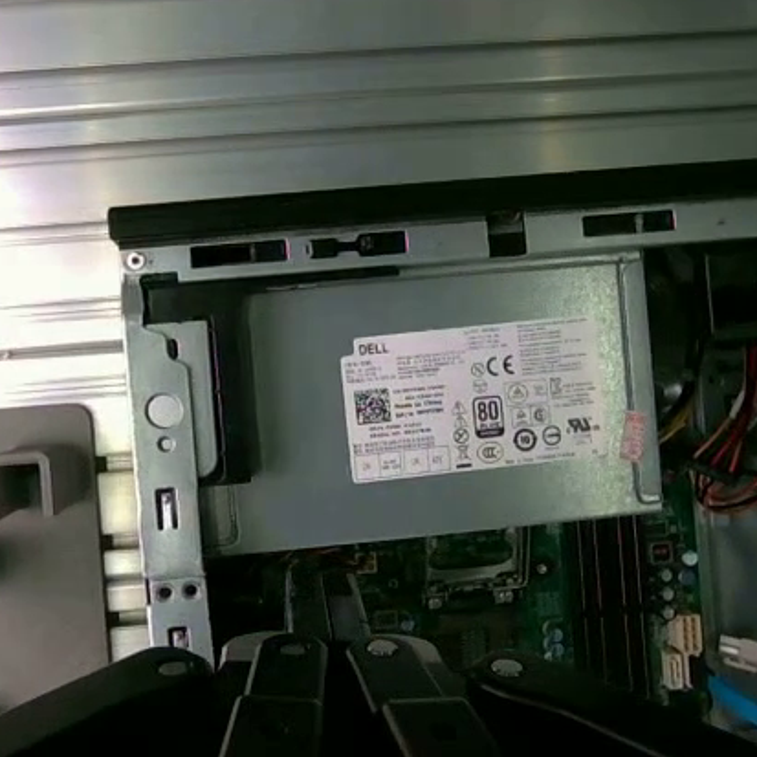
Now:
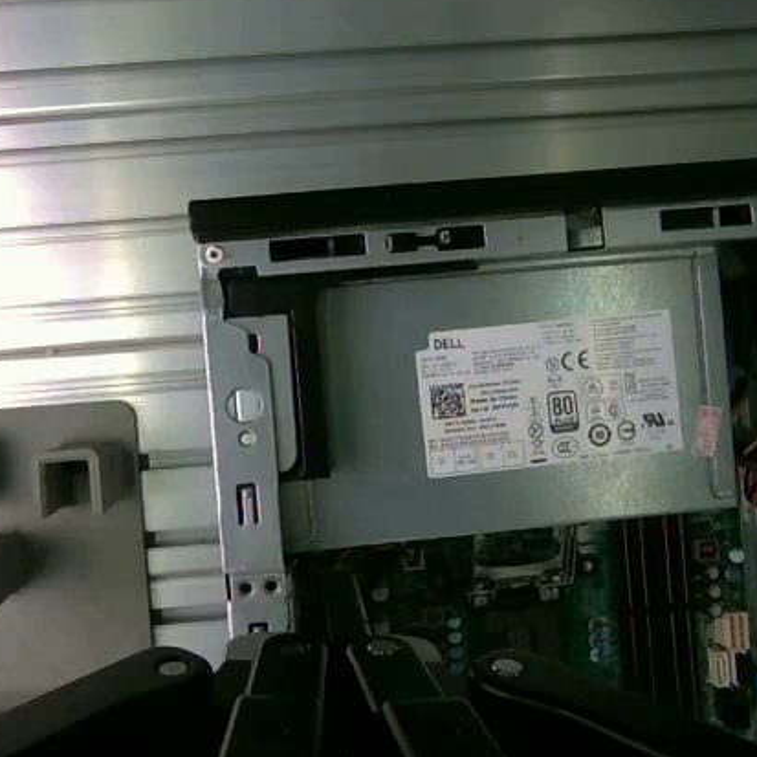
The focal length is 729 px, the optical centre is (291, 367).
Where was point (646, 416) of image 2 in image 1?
[571, 421]
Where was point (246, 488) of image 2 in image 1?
[165, 493]
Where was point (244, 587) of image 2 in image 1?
[164, 591]
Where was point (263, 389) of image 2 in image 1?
[182, 394]
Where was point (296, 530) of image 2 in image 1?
[218, 535]
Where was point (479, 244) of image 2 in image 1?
[400, 250]
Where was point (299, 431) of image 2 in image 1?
[219, 436]
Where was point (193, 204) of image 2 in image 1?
[116, 210]
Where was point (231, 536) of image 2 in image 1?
[151, 540]
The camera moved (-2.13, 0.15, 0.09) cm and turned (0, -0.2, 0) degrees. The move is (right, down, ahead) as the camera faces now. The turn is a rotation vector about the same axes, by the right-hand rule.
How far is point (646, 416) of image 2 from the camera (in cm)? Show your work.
Match in image 1: (571, 421)
Lens distortion: small
With the camera's turn undone = (571, 421) rotated by (0, 0.2, 0) degrees = (574, 421)
Parallax in x = 574 - 646 = -72 px
Pixels from centre = 574 - 291 = 283 px
Depth = (focal length * move right - pixels from centre * move ahead) / parallax = (729 * (-2.13) - 283 * 0.09) / (-72) = (-1552.77 - 25.47) / (-72) = -1578.24 / (-72) = 21.9 cm
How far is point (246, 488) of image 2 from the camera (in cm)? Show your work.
Match in image 1: (165, 493)
Lens distortion: small
With the camera's turn undone = (165, 493) rotated by (0, 0.2, 0) degrees = (168, 493)
Parallax in x = 168 - 246 = -78 px
Pixels from centre = 168 - 291 = -123 px
Depth = (focal length * move right - pixels from centre * move ahead) / parallax = (729 * (-2.13) - (-123) * 0.09) / (-78) = (-1552.77 - (-11.07)) / (-78) = -1541.7 / (-78) = 19.8 cm
